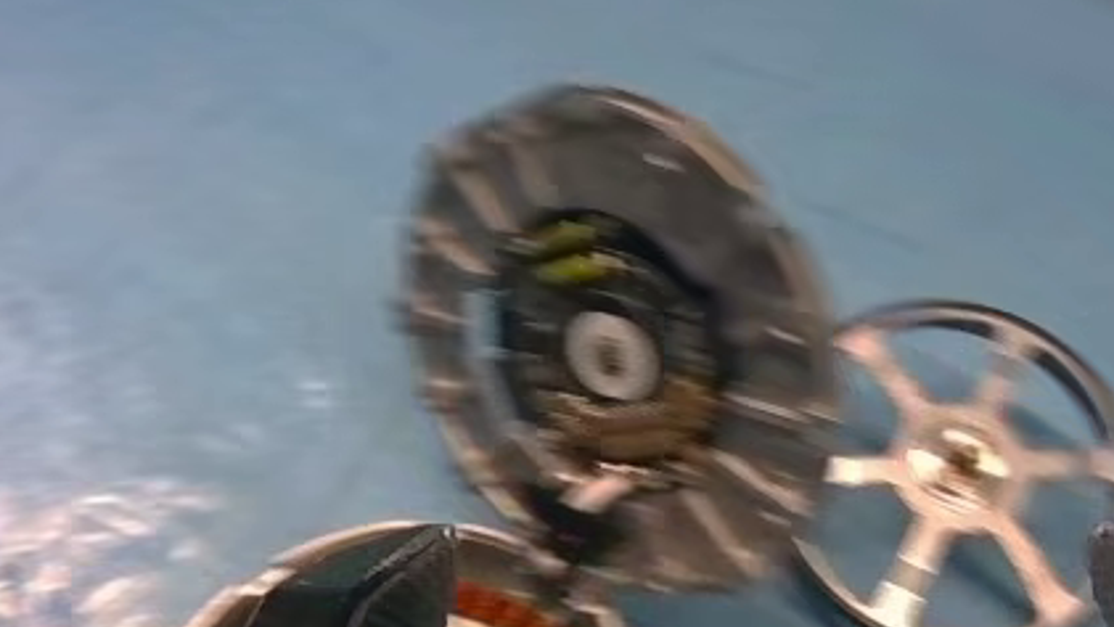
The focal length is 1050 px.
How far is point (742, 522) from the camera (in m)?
0.188
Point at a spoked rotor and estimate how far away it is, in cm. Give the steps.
Position in the image: (620, 321)
Edges: (619, 91), (619, 580)
Apparent size = 580 - 91 = 489 px
Real size ≈ 9.2 cm
Depth = focal length * real size / apparent size = 1050 * 9.2 / 489 = 19.8 cm
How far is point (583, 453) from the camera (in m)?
0.206
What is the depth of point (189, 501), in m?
0.257
